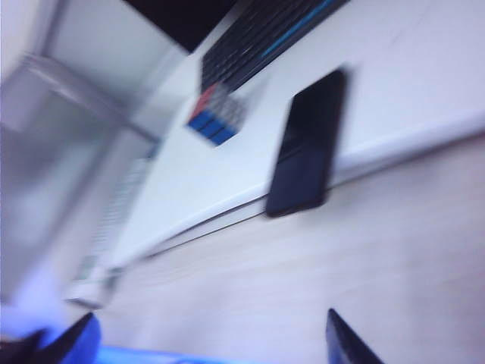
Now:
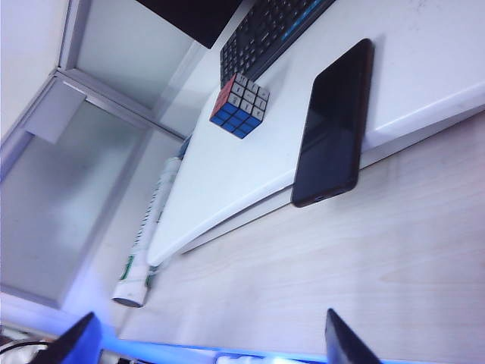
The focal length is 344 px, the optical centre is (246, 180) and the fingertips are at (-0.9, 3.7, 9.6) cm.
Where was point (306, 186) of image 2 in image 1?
[277, 199]
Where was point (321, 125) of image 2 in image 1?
[297, 140]
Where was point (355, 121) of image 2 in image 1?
[328, 142]
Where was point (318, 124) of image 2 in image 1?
[294, 138]
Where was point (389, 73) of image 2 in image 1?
[364, 98]
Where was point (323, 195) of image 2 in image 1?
[293, 209]
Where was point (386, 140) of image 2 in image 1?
[356, 163]
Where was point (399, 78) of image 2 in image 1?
[372, 105]
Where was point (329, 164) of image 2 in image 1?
[301, 179]
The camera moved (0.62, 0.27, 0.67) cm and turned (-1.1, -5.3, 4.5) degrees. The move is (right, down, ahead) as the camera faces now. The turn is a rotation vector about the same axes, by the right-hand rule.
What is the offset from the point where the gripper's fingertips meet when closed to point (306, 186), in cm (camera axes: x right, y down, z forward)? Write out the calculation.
Same point in image 1: (277, 199)
Lens distortion: small
Corrected for the turn = (277, 199) rotated by (1.1, 5.3, -4.5) degrees = (311, 189)
Shift in x = 311 - 306 = 5 px, too small to triangulate
Depth by eye ≈ 29.0 cm
Right of the camera = (x - centre x) · depth / focal length = (306 - 246) · 29.0 / 344 = 5.1 cm
Down from the camera = (y - centre y) · depth / focal length = (186 - 180) · 29.0 / 344 = 0.5 cm
Offset = (right, down, depth) - fingertips = (5.1, 0.5, 29.0) - (-0.9, 3.7, 9.6) = (6.0, -3.2, 19.4) cm
Between the fingers? no
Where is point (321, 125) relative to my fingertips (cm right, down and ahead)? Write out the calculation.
Same point in image 1: (297, 140)
Lens distortion: small
Corrected for the turn = (297, 140) rotated by (1.1, 5.3, -4.5) degrees = (327, 127)
Shift in x = 327 - 321 = 6 px, too small to triangulate
Depth by eye ≈ 31.3 cm
Right of the camera = (x - centre x) · depth / focal length = (321 - 246) · 31.3 / 344 = 6.8 cm
Down from the camera = (y - centre y) · depth / focal length = (125 - 180) · 31.3 / 344 = -5.0 cm
Offset = (right, down, depth) - fingertips = (6.8, -5.0, 31.3) - (-0.9, 3.7, 9.6) = (7.7, -8.7, 21.7) cm
Between the fingers? no
